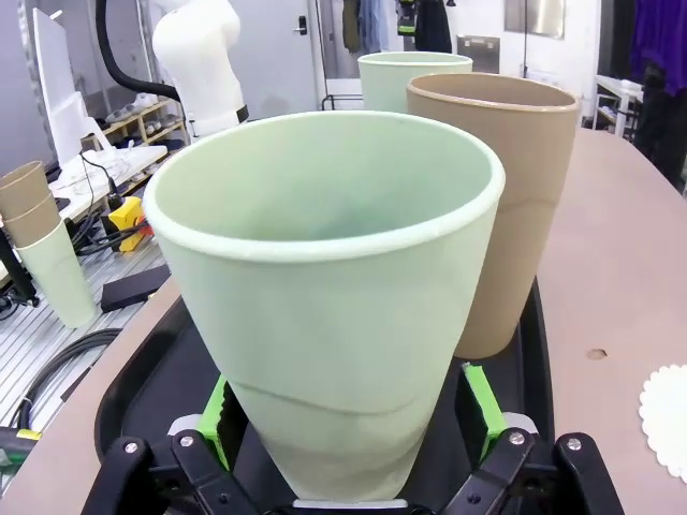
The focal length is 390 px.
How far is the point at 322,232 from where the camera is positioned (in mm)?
129

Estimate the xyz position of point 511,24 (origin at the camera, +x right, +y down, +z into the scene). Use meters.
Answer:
(1.521, -2.304, 2.948)

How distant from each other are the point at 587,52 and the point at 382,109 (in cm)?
403.1

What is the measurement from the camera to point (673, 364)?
204mm

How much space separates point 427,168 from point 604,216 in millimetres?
376

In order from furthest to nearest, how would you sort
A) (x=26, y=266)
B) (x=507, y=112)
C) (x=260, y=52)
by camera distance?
1. (x=260, y=52)
2. (x=26, y=266)
3. (x=507, y=112)

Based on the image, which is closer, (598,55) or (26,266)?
(26,266)

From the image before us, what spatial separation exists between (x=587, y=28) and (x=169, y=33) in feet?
13.04

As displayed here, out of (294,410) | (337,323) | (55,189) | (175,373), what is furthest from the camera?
(55,189)

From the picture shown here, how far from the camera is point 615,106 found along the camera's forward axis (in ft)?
7.53

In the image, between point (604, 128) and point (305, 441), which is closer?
point (305, 441)

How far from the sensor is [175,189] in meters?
0.08

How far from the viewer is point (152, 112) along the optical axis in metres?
2.71

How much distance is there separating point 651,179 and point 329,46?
369.3 cm

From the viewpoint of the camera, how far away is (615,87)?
2.09 m

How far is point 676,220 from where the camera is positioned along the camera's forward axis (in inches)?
14.12

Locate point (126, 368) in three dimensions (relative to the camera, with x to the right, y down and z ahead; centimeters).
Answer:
(-14.9, 6.7, 22.5)

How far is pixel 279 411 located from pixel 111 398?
18.7cm

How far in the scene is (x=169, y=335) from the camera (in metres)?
0.26

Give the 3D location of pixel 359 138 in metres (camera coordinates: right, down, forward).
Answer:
(0.003, -0.038, 0.111)

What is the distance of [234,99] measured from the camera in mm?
606

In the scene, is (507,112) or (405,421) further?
(507,112)

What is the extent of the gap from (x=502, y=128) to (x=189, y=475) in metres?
0.15
